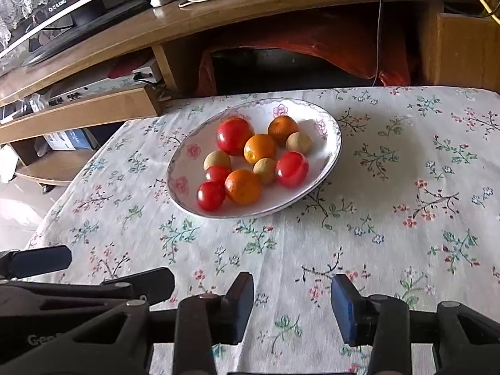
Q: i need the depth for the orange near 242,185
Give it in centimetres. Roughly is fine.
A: Depth: 30 cm.
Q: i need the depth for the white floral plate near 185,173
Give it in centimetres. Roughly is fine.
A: Depth: 35 cm.
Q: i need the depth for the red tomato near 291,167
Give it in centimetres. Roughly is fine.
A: Depth: 30 cm.
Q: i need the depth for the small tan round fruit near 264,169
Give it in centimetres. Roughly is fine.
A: Depth: 32 cm.
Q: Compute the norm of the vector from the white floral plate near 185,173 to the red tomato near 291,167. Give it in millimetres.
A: That's roughly 125 mm.
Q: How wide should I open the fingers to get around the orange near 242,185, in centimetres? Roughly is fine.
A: My estimate is 3 cm.
